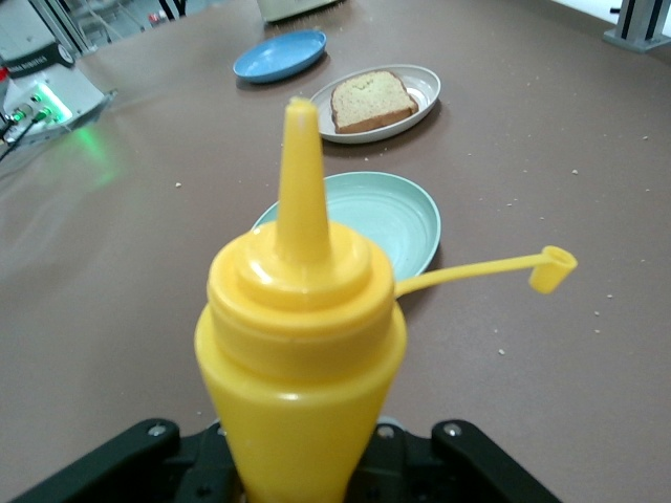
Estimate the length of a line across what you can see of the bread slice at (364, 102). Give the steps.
Actual span ~ 10.9 cm
Opposite edges: (331, 112), (405, 91)
Span in the image = sqrt((405 - 331)**2 + (112 - 91)**2) = 77 px
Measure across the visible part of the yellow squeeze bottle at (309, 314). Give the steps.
Actual span ~ 4.8 cm
Opposite edges: (209, 273), (403, 352)
Span in the image = sqrt((403 - 209)**2 + (352 - 273)**2) = 209 px
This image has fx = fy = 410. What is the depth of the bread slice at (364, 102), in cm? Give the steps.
Distance = focal length * actual span / span in the image = 410 * 10.9 / 77 = 58.0 cm
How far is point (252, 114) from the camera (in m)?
0.705
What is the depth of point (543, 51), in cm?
59.8
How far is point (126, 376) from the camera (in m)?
0.373
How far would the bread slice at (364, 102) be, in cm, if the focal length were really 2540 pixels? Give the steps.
Distance = focal length * actual span / span in the image = 2540 * 10.9 / 77 = 359.6 cm
